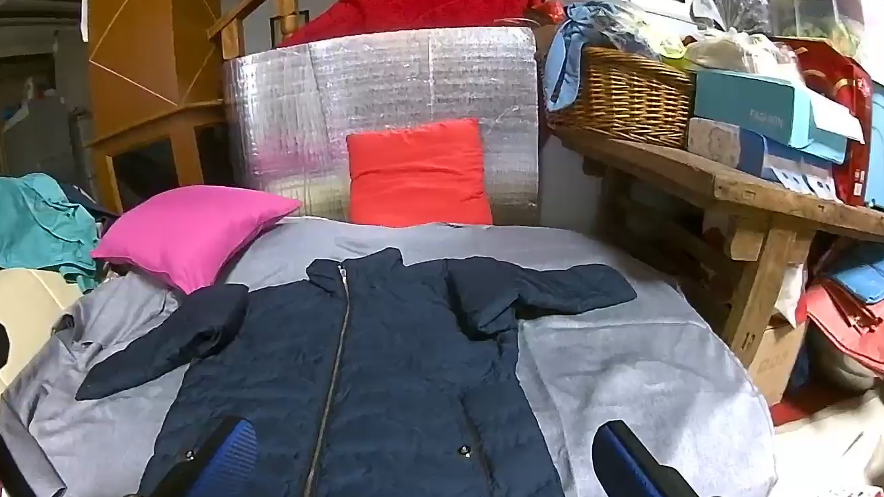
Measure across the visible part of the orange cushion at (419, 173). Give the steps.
Actual size ~ 39.0 cm
Opposite edges: (350, 176), (483, 171)
Apparent size = sqrt((483 - 350)**2 + (176 - 171)**2) = 133 px
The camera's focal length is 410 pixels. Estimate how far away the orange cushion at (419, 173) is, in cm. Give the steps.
Depth = focal length * actual size / apparent size = 410 * 39.0 / 133 = 120.2 cm
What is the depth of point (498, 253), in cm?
85.2
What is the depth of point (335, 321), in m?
0.623
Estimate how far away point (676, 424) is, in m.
0.383
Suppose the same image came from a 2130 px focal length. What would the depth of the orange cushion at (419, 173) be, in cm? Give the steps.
Depth = focal length * actual size / apparent size = 2130 * 39.0 / 133 = 624.6 cm
